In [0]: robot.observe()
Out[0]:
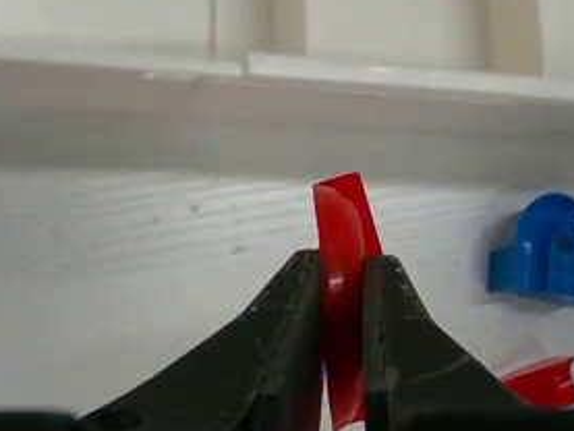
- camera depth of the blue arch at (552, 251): 284 mm.
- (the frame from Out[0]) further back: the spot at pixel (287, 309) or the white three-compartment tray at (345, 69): The white three-compartment tray at (345, 69).
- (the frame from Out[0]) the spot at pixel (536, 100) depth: 247 mm.
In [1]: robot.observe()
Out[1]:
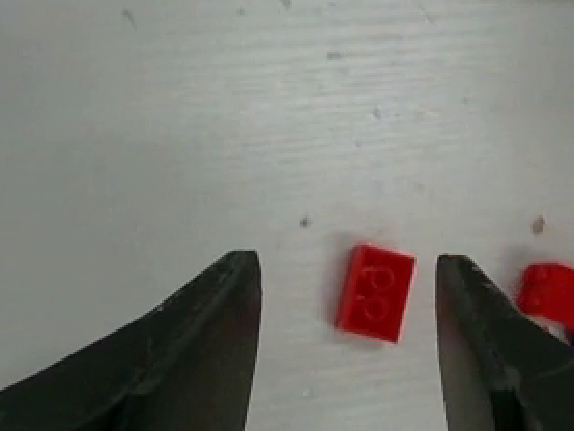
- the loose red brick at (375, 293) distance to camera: 217 mm.
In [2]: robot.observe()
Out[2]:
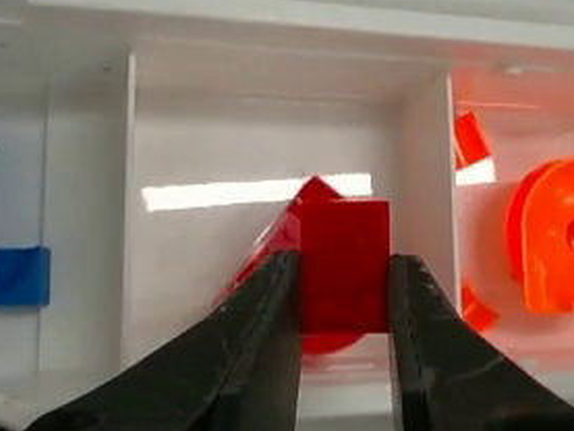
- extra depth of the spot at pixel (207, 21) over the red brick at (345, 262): 44 mm.
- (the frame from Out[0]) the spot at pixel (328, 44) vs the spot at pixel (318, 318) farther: The spot at pixel (328, 44).
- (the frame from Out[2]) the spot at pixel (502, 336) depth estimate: 255 mm.
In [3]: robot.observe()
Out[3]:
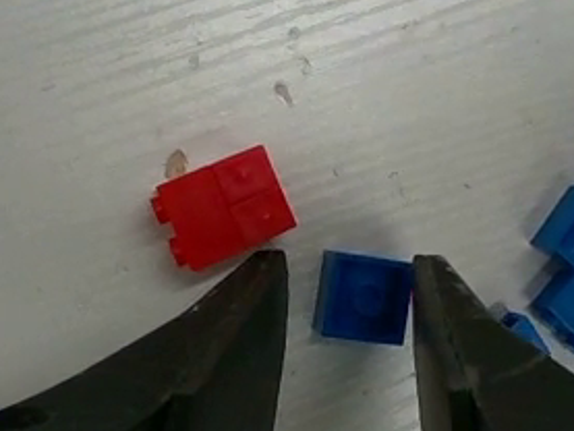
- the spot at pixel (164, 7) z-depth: 154 mm.
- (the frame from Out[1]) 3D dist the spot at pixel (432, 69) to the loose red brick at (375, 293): 69 mm.
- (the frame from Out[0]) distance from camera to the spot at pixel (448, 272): 294 mm.
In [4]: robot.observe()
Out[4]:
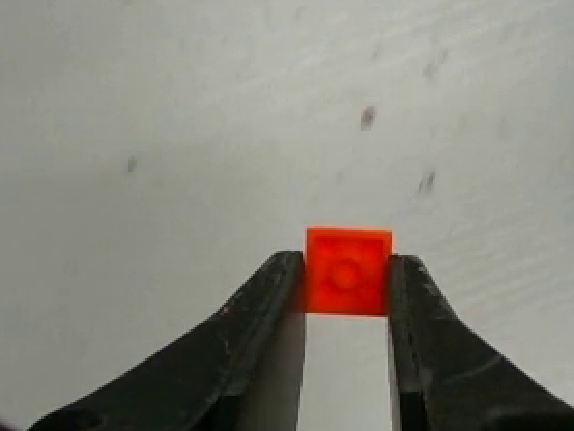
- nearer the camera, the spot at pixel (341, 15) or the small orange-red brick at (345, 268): The small orange-red brick at (345, 268).
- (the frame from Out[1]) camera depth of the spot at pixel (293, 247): 224 mm.
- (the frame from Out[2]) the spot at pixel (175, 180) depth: 245 mm.
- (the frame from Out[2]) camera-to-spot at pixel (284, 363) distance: 117 mm.
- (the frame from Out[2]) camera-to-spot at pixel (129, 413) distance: 79 mm.
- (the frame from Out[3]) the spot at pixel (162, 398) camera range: 84 mm.
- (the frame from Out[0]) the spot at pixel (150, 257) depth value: 270 mm.
